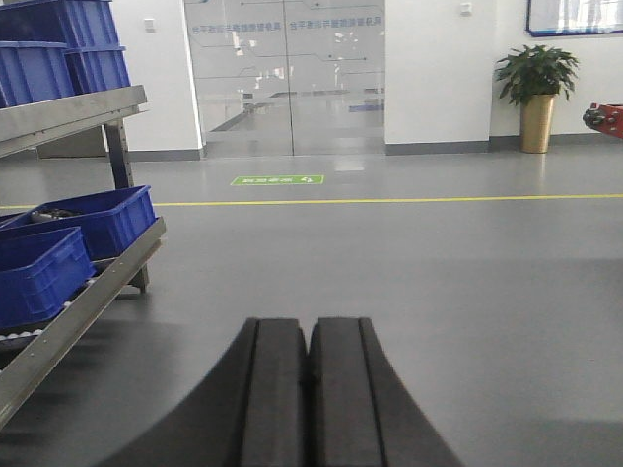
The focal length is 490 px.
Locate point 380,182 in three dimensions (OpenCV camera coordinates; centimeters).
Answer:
(50.0, -37.1, 357.9)

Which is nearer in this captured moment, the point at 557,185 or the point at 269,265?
the point at 269,265

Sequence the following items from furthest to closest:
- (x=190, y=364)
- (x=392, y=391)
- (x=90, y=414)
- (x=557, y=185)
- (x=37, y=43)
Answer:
(x=557, y=185)
(x=190, y=364)
(x=90, y=414)
(x=37, y=43)
(x=392, y=391)

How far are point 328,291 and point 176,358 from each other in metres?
0.681

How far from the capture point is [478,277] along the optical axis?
213.5 centimetres

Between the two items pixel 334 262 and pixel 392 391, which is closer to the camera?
pixel 392 391

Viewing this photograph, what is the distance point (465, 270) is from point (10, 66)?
1.846 m

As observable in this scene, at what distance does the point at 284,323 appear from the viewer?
131 millimetres

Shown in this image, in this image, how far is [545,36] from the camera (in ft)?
13.807

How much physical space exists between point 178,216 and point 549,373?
224.2 cm

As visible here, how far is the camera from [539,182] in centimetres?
340.9

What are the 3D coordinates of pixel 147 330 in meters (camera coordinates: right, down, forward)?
(-0.612, 0.362, 1.835)

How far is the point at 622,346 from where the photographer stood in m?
1.655

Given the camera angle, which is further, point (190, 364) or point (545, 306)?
point (545, 306)

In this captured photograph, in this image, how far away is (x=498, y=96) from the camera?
4.319 meters

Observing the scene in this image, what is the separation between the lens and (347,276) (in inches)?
86.15

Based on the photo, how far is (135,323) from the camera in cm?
188.4

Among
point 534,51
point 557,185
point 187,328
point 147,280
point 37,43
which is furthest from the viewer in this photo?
point 534,51

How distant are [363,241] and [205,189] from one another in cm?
155.2

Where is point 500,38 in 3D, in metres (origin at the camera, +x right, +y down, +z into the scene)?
(1.632, -1.688, 4.236)

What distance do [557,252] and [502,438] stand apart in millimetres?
1296

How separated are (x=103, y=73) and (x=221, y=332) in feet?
3.285

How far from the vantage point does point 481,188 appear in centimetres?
333.7
